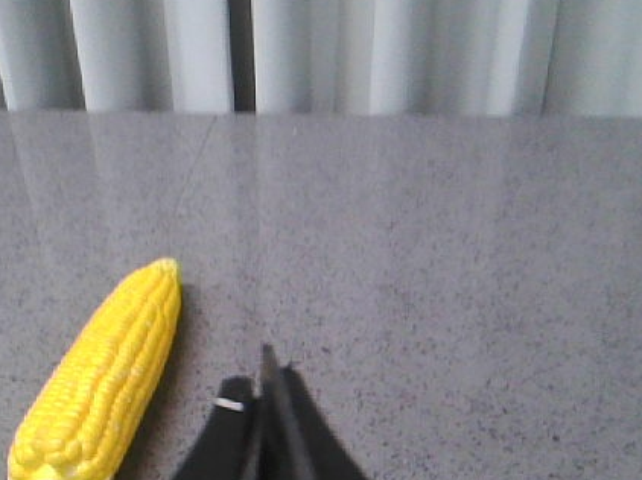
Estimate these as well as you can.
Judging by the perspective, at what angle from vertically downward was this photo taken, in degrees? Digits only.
58
